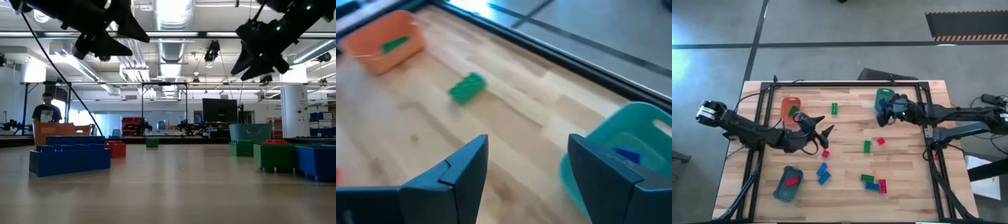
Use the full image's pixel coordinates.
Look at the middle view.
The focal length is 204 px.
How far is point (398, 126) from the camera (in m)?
0.352
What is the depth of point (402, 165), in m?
0.308
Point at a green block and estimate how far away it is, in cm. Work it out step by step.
Pixel: (394, 43)
Opposite edges: (381, 50), (408, 36)
Size in pixels = √((408 - 381)² + (50 - 36)²) = 30 px
Actual size ≈ 6.8 cm
Distance from the camera = focal length · actual size / size in pixels = 204 · 6.8 / 30 = 46.2 cm
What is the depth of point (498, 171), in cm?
28.6
